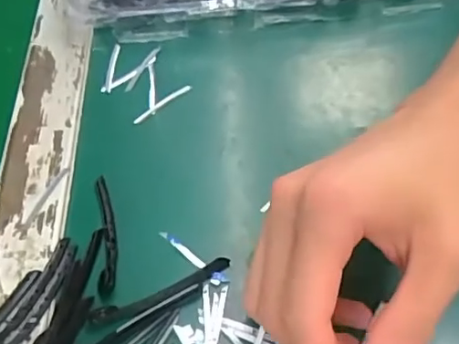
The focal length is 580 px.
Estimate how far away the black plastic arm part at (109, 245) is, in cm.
29.9
